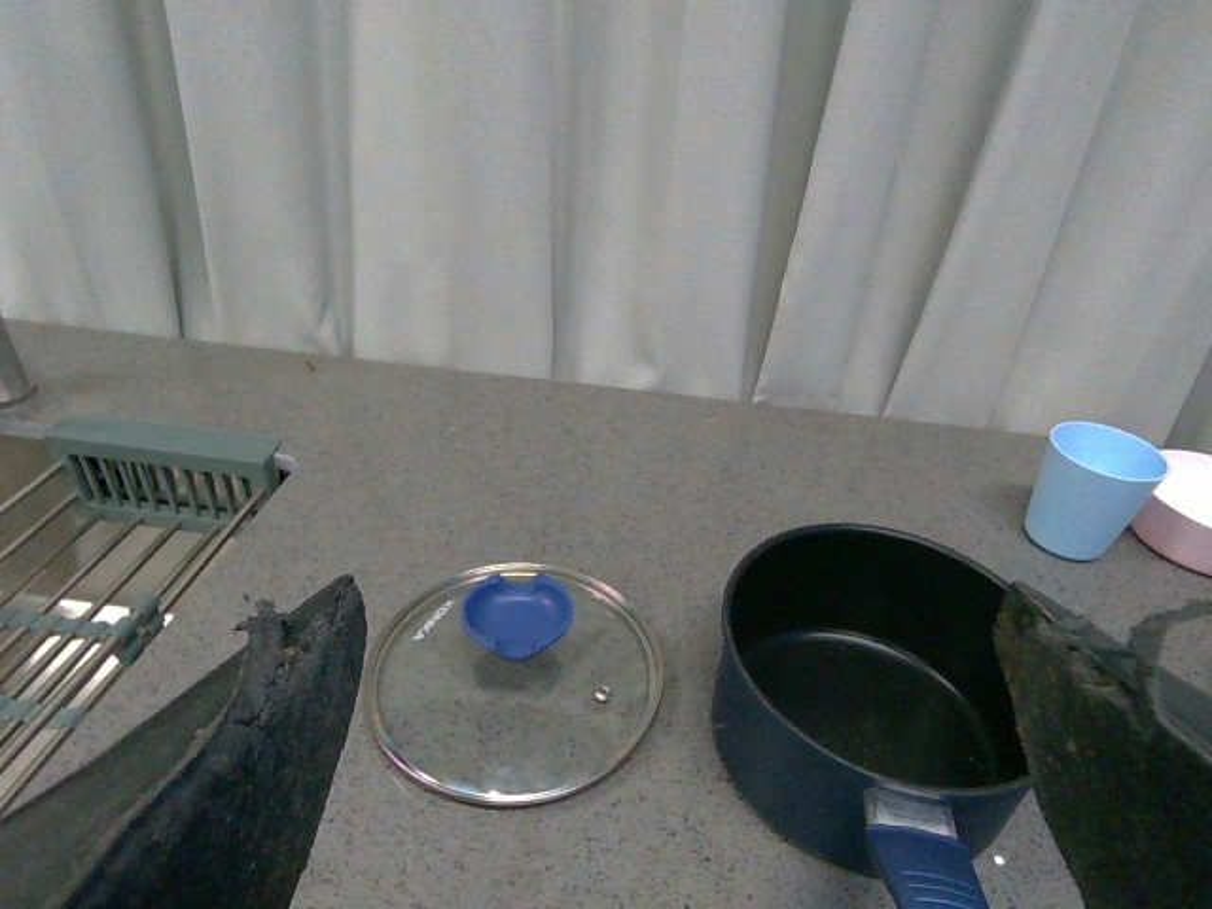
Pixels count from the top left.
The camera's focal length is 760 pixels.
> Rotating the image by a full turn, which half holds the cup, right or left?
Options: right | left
right
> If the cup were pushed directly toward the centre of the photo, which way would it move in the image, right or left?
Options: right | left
left
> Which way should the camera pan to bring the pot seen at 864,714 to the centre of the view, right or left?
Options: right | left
right
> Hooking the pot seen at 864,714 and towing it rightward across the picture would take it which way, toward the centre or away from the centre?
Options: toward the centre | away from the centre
away from the centre
